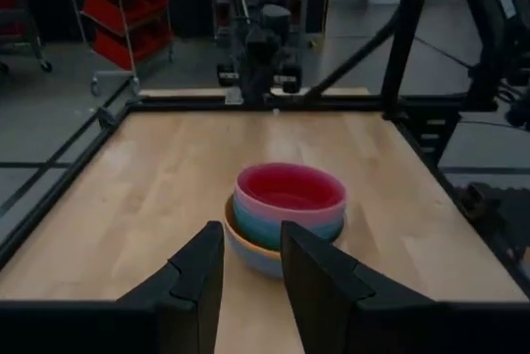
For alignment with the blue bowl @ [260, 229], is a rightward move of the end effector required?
yes
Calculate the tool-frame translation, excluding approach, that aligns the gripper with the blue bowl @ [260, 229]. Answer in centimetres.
right: 2.9 centimetres, then down: 13.1 centimetres
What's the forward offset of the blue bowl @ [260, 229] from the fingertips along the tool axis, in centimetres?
24.4 centimetres
